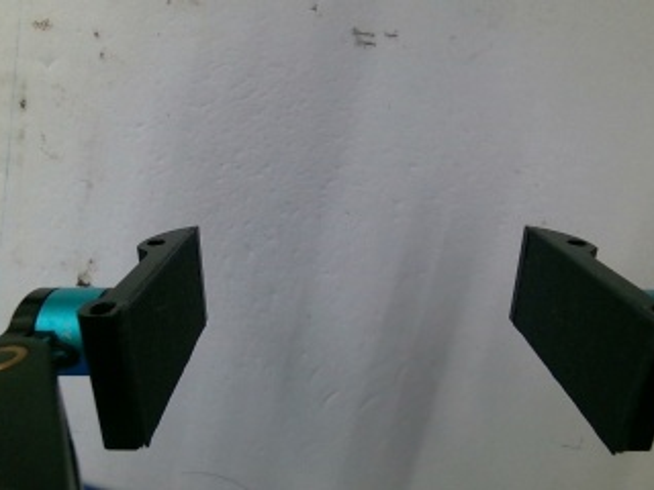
(1) From the camera, how far is the surface at (x=256, y=454)? Answer in a sentence.
Solution: The distance between the lens and the surface at (x=256, y=454) is 17.9 cm.
(2) From the camera, how far is the surface at (x=11, y=366)? Answer in a sentence.
Solution: The distance between the lens and the surface at (x=11, y=366) is 6.2 cm.
(3) From the camera, how far is the surface at (x=221, y=131)? Answer in a sentence.
Solution: The distance between the lens and the surface at (x=221, y=131) is 16.8 cm.
